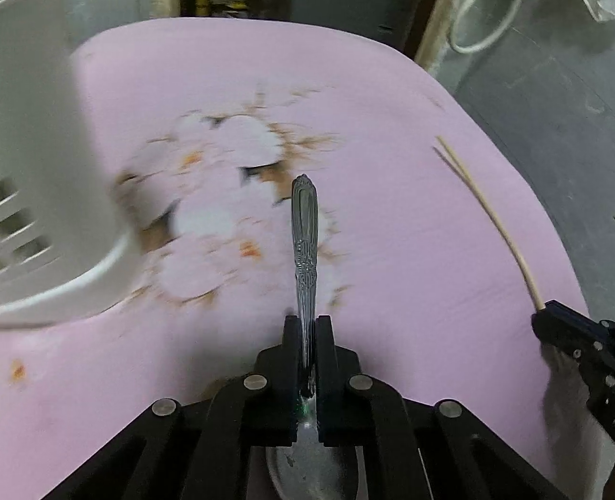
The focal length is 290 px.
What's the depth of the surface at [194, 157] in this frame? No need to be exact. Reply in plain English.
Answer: Along the camera's viewing axis, the surface at [194, 157] is 0.17 metres out.
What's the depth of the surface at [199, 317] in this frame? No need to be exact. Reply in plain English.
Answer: Along the camera's viewing axis, the surface at [199, 317] is 0.12 metres out.
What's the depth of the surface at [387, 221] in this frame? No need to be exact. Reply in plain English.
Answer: Along the camera's viewing axis, the surface at [387, 221] is 0.17 metres out.
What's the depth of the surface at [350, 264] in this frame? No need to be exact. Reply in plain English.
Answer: Along the camera's viewing axis, the surface at [350, 264] is 0.15 metres out.
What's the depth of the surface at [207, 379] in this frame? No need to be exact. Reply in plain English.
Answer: Along the camera's viewing axis, the surface at [207, 379] is 0.11 metres out.
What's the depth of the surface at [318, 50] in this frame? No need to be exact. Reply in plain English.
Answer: Along the camera's viewing axis, the surface at [318, 50] is 0.29 metres out.
